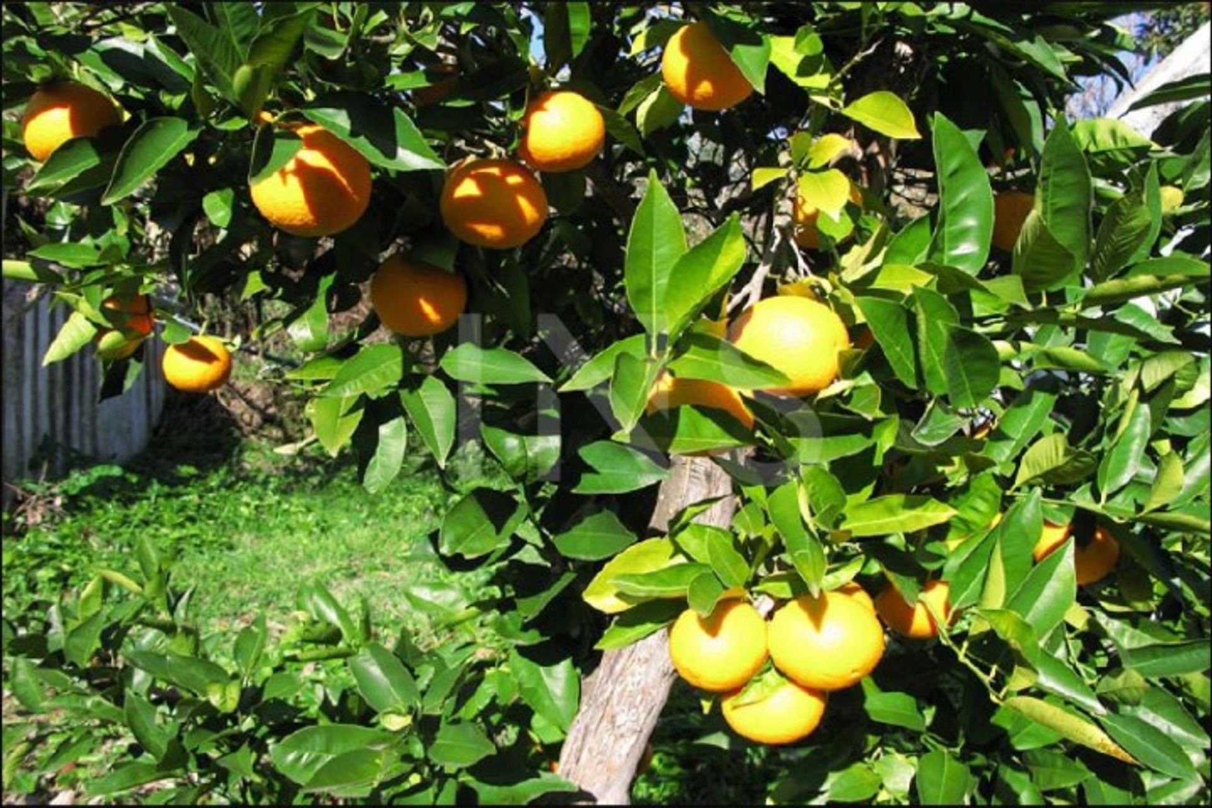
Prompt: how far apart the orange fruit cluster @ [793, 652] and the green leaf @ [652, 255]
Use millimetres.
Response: ~297mm

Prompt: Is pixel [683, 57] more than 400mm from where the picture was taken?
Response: Yes

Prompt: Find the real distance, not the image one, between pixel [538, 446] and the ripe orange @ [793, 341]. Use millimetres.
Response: Best guess: 277mm.

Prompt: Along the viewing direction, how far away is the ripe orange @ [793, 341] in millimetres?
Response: I'd say 852mm.

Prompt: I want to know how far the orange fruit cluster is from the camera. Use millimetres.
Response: The camera is 925mm from the orange fruit cluster.

